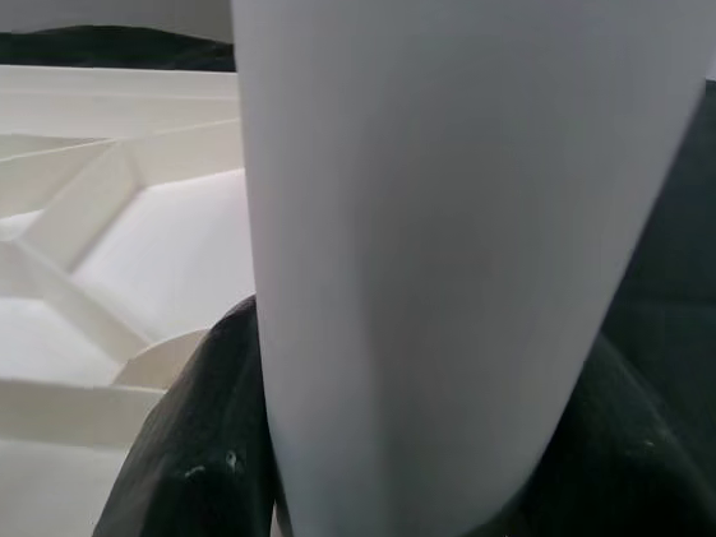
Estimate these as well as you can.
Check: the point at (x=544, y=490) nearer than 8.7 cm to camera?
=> Yes.
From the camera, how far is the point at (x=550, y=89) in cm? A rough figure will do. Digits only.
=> 5
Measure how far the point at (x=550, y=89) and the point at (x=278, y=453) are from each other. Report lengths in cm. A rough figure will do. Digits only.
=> 5
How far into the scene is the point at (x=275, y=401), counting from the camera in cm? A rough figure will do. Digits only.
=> 6
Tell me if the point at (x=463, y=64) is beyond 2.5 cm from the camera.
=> Yes.
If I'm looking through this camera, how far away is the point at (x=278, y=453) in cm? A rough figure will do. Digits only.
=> 6
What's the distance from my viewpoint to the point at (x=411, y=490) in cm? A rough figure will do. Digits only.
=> 6
